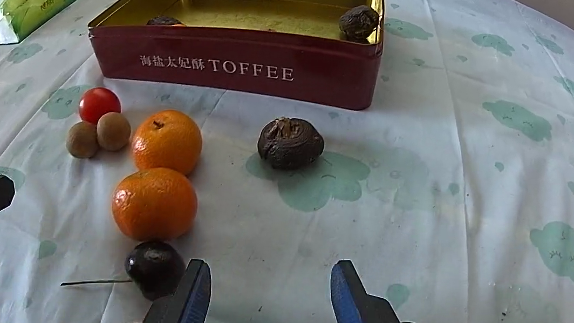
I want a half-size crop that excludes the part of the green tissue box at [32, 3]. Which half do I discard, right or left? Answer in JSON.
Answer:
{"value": "left"}
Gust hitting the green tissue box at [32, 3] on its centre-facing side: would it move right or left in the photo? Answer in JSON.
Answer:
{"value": "left"}
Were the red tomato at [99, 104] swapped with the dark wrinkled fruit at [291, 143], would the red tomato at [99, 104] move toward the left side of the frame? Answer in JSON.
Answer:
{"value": "no"}
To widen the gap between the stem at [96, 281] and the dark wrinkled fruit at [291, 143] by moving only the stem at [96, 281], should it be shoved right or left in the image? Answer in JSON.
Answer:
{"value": "left"}
